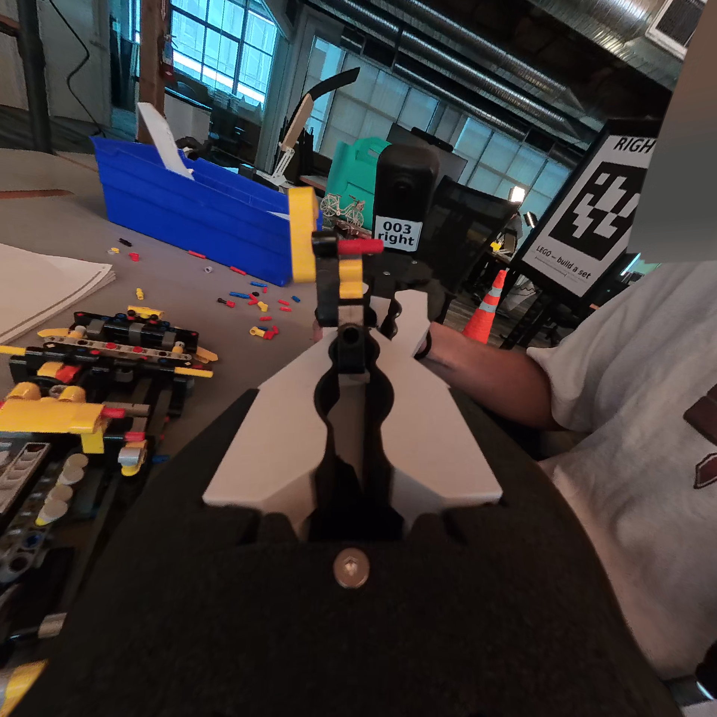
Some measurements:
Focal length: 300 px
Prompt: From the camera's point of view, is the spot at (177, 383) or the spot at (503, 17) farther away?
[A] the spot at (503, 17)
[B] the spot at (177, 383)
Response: [A]

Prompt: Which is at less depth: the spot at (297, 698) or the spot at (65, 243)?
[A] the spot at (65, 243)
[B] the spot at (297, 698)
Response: [B]

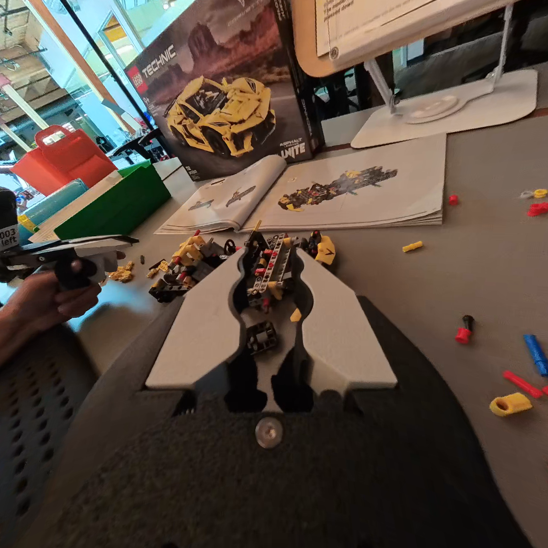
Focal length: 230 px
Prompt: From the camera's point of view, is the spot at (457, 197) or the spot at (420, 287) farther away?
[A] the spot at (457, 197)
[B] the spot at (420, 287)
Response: [A]

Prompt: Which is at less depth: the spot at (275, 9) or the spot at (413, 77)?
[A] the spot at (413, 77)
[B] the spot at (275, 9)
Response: [B]

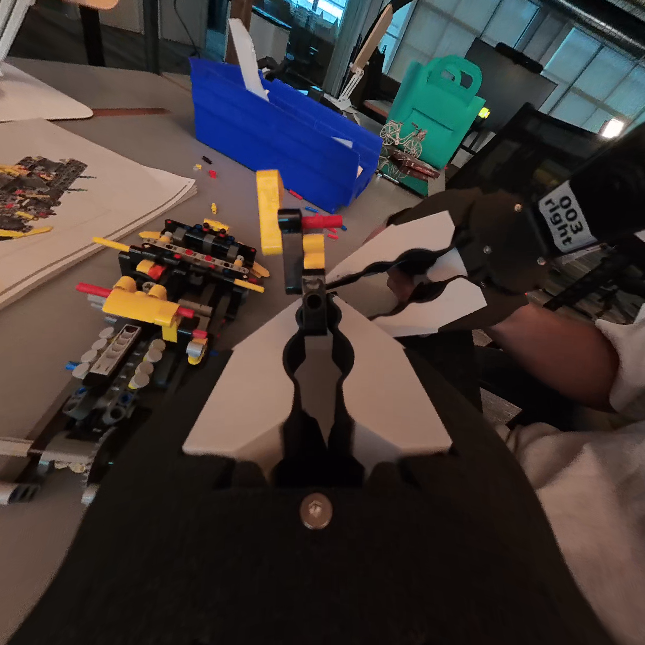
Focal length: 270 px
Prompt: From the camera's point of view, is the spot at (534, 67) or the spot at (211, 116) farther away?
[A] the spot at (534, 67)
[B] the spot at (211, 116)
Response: [A]

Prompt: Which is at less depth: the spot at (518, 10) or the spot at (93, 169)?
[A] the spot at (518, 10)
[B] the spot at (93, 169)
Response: [B]

